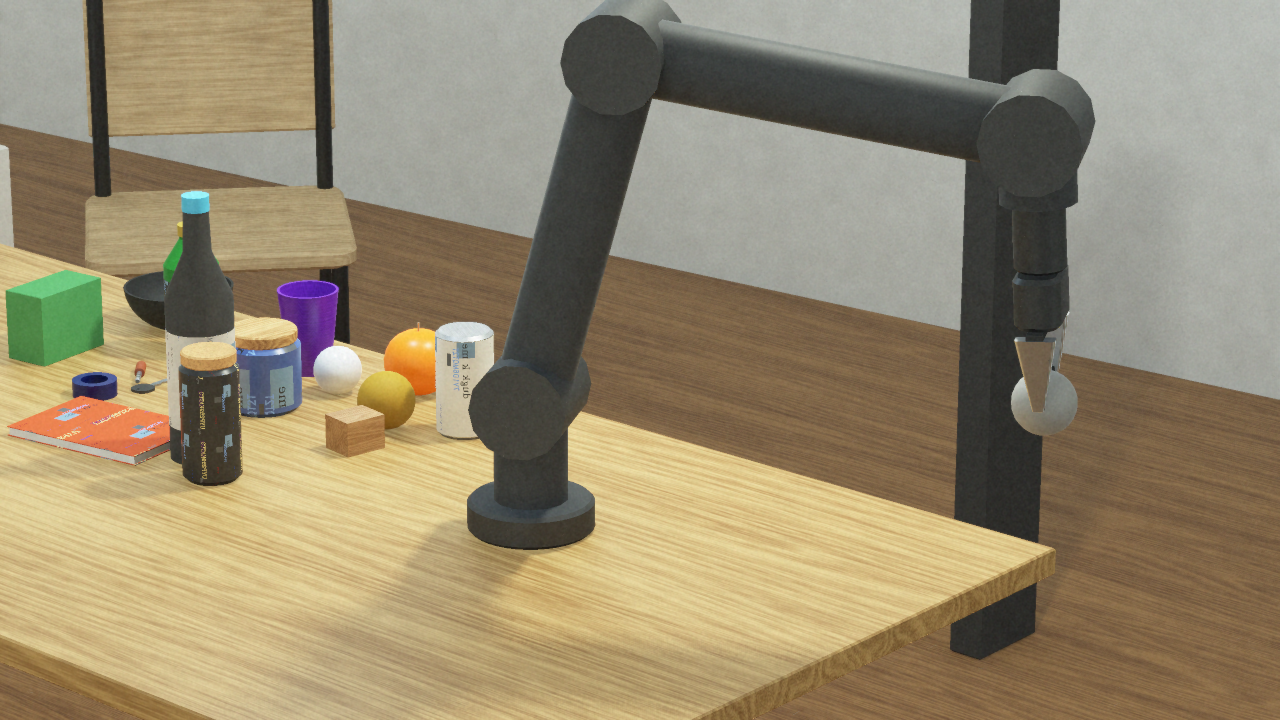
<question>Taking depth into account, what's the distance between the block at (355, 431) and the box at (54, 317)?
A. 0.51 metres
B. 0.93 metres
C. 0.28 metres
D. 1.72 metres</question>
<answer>A</answer>
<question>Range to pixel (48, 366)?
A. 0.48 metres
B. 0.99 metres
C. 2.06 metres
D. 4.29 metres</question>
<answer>D</answer>
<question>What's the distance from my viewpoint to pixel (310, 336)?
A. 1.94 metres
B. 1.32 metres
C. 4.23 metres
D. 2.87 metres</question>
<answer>C</answer>
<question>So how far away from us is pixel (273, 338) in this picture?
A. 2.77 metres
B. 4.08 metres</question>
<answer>B</answer>
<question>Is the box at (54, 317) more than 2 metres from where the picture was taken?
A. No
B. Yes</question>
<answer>B</answer>
